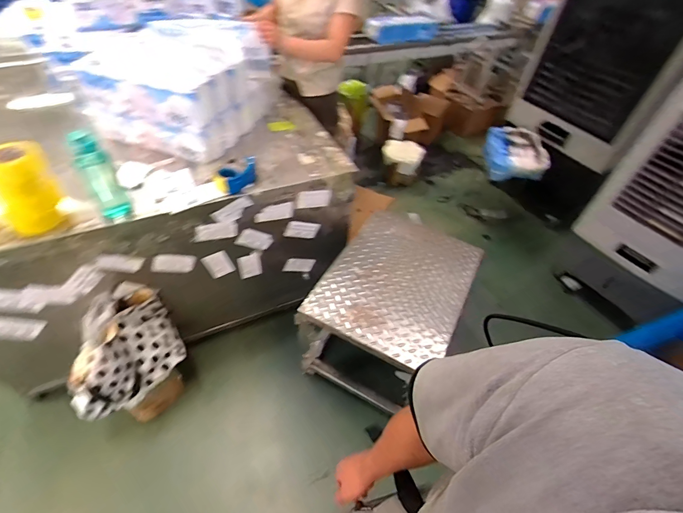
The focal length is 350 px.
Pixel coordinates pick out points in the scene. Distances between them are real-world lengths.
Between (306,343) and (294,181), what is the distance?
2.129ft

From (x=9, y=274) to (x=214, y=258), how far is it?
59.3cm

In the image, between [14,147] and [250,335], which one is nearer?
[14,147]

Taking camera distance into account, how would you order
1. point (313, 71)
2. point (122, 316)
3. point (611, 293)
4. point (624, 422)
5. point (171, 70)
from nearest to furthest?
point (624, 422) < point (171, 70) < point (122, 316) < point (313, 71) < point (611, 293)

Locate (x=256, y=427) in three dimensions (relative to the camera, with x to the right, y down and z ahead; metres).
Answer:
(-0.384, 0.767, 1.567)

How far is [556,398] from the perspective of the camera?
20.1 cm

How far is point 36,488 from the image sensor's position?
116.2cm

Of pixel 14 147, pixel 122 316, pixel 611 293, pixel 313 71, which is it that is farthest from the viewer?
pixel 611 293

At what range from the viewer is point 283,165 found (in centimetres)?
130.0

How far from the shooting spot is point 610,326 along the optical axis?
221.2 centimetres

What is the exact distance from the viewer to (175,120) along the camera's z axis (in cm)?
116.2

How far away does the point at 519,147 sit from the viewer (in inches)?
88.04

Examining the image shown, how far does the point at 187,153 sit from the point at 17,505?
1267 millimetres

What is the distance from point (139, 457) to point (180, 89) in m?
1.39

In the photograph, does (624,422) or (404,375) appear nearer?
(624,422)

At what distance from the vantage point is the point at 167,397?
1430mm

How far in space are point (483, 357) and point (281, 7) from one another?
1682 millimetres

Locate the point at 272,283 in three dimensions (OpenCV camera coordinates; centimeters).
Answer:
(-36.8, 14.6, 185.7)

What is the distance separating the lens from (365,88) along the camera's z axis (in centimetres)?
261.2

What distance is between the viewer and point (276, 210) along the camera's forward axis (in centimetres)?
128.8

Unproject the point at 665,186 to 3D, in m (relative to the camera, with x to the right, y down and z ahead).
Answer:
(1.693, -0.363, 1.819)

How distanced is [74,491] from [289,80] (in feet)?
5.97

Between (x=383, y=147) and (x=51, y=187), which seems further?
(x=383, y=147)
